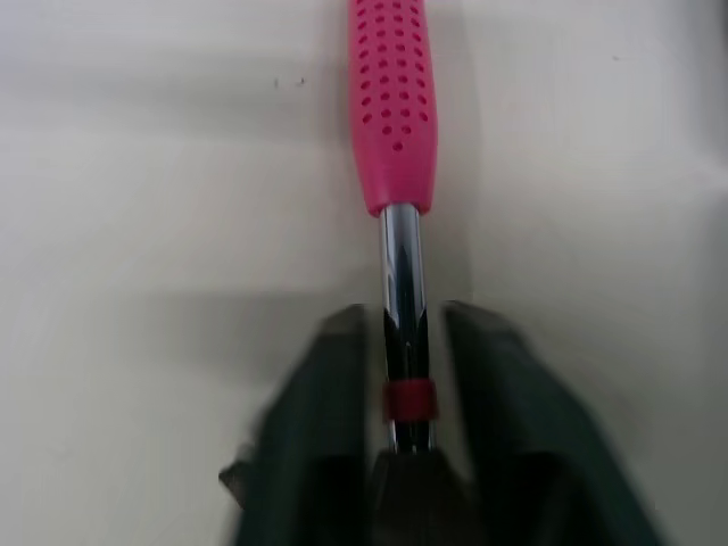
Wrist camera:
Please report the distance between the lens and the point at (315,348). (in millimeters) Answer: That's 80 mm.
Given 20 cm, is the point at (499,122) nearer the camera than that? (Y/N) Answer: Y
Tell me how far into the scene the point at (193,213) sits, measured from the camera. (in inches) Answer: Approximately 4.2 in.
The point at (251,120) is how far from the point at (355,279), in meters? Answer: About 0.049 m apart.
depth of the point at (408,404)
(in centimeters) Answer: Roughly 9.0 cm.
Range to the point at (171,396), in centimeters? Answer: Approximately 9.7 cm.
